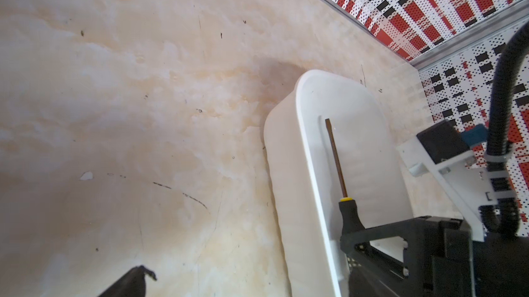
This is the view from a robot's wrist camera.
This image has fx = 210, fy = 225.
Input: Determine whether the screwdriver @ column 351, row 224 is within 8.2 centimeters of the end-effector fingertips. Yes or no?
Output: No.
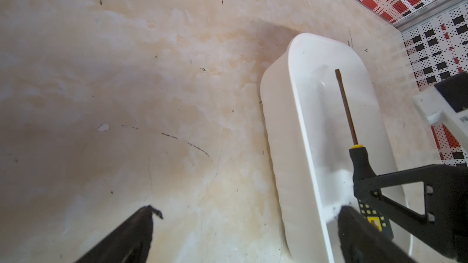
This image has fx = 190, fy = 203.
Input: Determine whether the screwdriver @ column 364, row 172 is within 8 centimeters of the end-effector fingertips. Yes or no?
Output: No.
